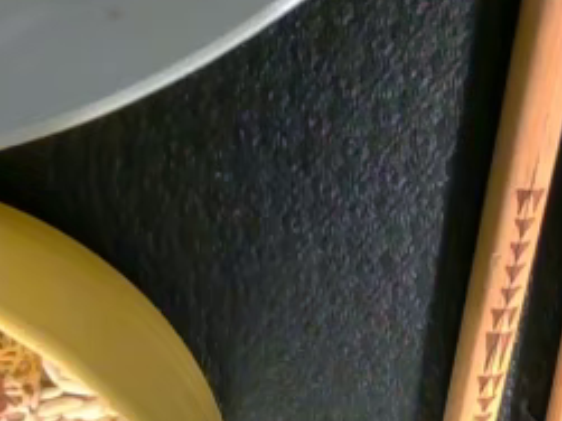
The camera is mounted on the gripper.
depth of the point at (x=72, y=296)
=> 9 cm or so.
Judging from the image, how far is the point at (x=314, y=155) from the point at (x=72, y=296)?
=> I get 4 cm.
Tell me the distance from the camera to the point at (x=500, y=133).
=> It's 10 cm away.
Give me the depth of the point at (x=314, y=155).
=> Close to 10 cm.
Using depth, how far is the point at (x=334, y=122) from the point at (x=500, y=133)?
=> approx 2 cm
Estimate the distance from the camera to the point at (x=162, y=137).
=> About 10 cm from the camera.
